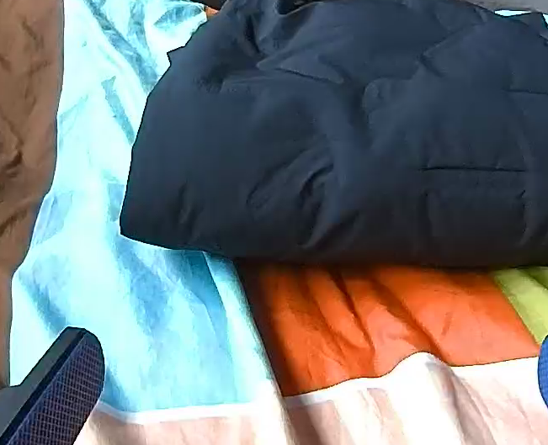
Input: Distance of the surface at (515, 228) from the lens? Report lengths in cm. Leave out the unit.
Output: 30.3
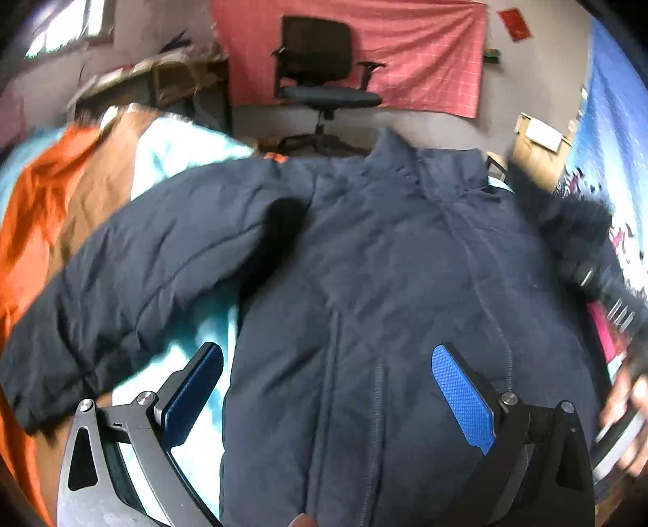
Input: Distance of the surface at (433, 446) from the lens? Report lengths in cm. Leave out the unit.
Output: 12.2
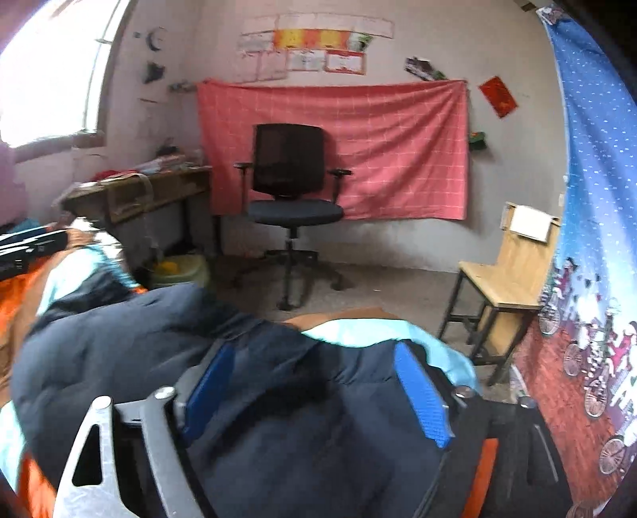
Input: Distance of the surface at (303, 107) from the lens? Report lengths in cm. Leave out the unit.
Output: 132.2
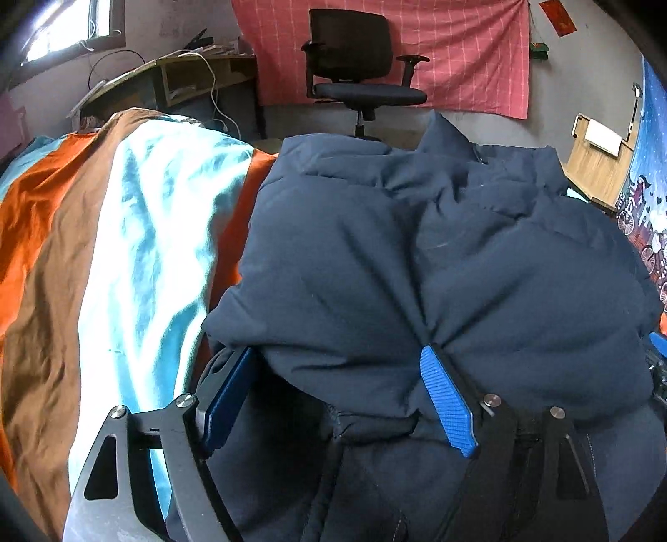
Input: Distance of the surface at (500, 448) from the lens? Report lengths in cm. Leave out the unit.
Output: 4.6
